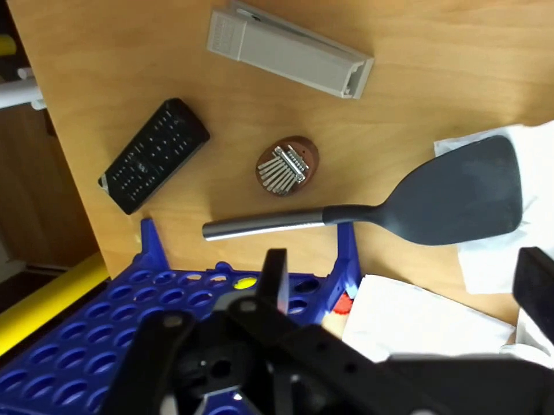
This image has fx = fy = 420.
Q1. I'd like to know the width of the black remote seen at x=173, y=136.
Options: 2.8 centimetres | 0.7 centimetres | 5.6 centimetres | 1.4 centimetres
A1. 5.6 centimetres

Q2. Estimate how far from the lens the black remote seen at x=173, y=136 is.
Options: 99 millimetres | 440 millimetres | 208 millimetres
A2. 440 millimetres

